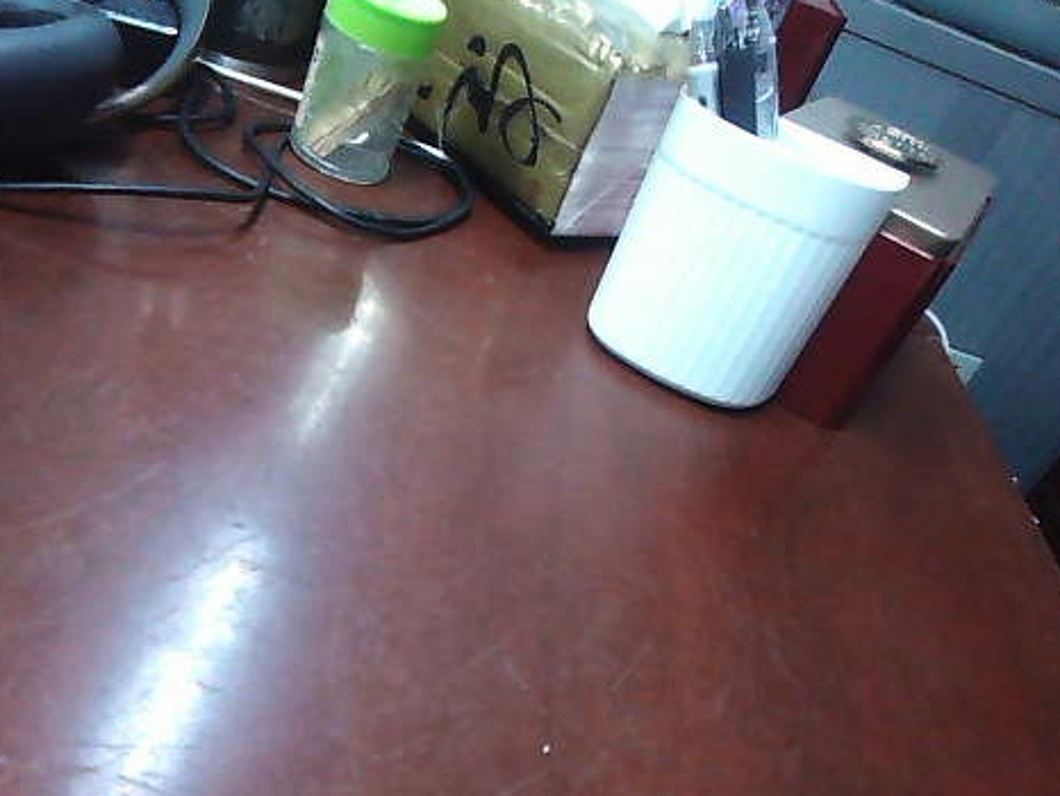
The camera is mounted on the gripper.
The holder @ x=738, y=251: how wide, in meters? 0.085 m
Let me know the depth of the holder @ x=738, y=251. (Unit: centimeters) 38.1 cm
